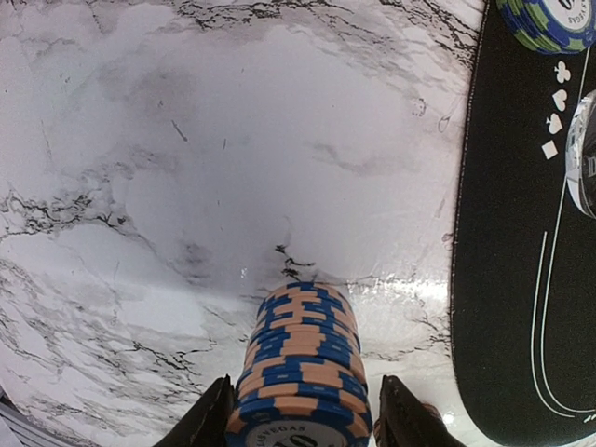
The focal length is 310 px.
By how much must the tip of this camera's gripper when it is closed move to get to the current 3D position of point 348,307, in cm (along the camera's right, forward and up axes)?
(1.6, 2.4, 2.3)

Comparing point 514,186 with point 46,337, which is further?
point 46,337

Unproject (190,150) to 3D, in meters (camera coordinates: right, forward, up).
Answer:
(-0.039, 0.102, 0.028)

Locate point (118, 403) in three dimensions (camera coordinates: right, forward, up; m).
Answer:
(-0.118, 0.155, -0.110)

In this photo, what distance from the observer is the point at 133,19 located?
85 mm

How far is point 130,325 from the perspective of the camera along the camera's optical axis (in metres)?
0.130

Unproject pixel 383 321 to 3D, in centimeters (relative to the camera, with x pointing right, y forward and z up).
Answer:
(3.3, 12.5, -3.8)

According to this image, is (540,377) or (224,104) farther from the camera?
(540,377)

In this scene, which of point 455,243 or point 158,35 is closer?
point 158,35

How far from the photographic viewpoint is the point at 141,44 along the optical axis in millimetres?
88

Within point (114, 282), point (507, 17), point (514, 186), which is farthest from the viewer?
point (114, 282)

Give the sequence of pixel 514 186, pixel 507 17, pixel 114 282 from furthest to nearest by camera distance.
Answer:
pixel 114 282 → pixel 514 186 → pixel 507 17

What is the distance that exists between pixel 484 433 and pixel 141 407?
8.77 inches

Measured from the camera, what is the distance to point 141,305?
0.126 metres

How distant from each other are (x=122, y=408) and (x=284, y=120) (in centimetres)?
19.6

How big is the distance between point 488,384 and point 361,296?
0.324 feet

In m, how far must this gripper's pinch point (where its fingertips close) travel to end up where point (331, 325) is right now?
0.024

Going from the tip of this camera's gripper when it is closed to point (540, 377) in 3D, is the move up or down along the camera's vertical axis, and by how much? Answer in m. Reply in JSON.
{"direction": "down", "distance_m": 0.036}

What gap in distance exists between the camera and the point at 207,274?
0.119 m

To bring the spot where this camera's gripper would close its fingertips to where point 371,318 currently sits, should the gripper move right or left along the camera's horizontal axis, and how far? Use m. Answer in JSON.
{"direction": "right", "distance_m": 0.027}

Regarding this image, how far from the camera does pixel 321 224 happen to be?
11.1 cm

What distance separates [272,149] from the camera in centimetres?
10.2

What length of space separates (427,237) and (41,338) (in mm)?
222

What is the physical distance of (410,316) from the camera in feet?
0.406

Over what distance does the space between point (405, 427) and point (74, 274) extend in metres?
0.149

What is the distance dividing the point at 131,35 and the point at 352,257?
0.117 meters

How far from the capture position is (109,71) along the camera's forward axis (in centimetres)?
9.1
